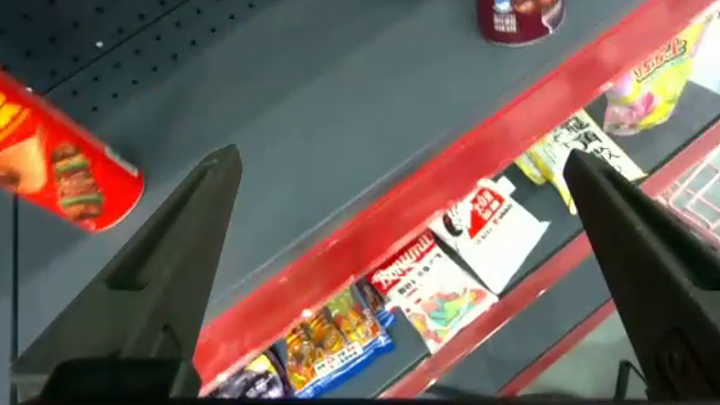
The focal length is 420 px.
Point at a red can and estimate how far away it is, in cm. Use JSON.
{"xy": [48, 148], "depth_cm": 28.9}
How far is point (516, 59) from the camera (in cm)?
30.6
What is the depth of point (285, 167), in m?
0.322
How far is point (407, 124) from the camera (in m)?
0.306
